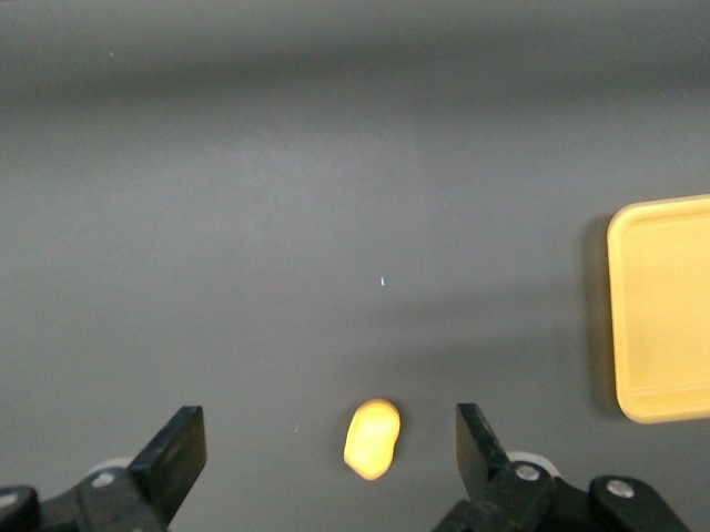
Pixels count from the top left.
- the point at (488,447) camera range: 4.7 inches.
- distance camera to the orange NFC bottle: Not visible.
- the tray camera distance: 21.1 inches.
